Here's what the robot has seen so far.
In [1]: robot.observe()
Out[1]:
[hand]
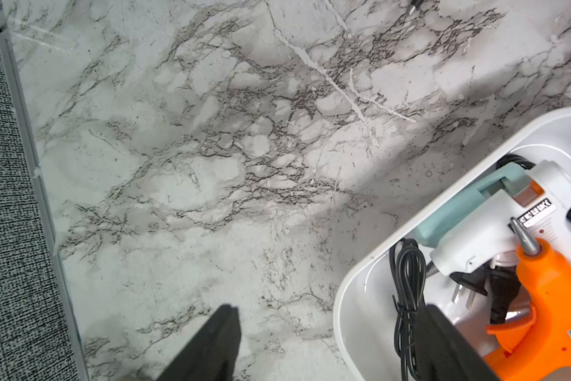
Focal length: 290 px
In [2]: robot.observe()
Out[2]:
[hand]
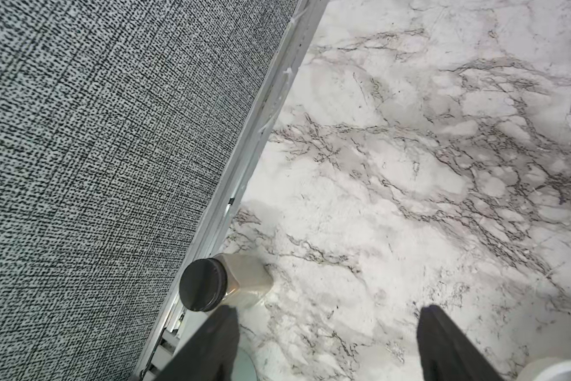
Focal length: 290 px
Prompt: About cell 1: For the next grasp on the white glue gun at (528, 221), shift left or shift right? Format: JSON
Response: {"estimate": "right"}

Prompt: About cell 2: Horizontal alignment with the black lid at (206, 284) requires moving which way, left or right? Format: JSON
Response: {"estimate": "left"}

